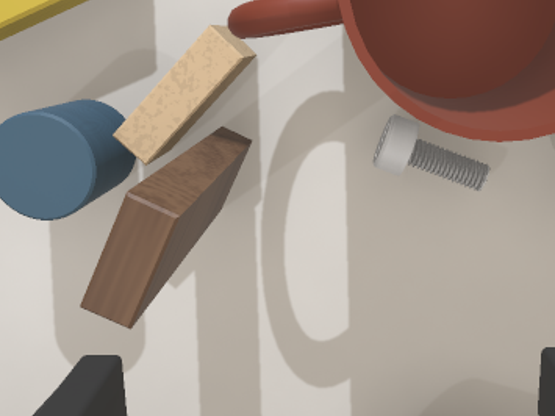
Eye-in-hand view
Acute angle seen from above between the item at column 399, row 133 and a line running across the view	19 degrees
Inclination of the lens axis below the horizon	73 degrees
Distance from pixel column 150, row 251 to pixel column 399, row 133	4.7 inches
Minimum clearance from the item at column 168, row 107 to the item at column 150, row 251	0.4 inches
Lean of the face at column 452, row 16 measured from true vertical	90 degrees
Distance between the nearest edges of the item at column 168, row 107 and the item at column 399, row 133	2.3 inches
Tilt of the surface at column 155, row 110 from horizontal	0 degrees
